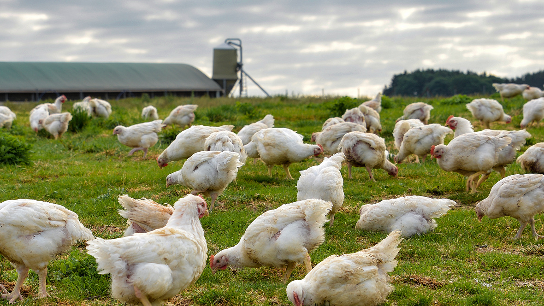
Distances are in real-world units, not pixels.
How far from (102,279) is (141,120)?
1476 cm

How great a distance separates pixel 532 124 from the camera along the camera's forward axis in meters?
16.4

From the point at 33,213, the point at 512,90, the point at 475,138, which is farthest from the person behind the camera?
the point at 512,90

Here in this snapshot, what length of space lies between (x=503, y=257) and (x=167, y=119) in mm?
12846

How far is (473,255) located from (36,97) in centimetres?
3951

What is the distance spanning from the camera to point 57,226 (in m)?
5.31

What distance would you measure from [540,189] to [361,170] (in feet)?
15.9

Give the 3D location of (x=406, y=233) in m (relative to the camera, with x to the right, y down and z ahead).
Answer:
(1.77, 1.06, 7.47)

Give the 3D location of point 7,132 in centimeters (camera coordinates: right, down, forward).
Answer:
(-654, -50, 1376)

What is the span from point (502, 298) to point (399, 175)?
6032mm

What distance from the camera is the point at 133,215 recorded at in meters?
6.21

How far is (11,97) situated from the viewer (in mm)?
39729

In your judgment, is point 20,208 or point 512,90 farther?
point 512,90

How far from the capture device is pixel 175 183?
9.02m

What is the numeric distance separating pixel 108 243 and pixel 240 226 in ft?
11.5

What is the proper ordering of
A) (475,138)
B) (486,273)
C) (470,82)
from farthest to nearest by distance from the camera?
1. (470,82)
2. (475,138)
3. (486,273)

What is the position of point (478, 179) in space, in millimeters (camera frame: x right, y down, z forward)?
(3935, 505, 10867)

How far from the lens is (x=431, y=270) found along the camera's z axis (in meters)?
6.24

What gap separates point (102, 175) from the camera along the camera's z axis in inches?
435

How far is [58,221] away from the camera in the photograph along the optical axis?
5330 millimetres

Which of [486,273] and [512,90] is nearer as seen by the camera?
[486,273]

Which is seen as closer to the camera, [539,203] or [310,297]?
[310,297]

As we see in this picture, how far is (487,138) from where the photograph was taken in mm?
9637
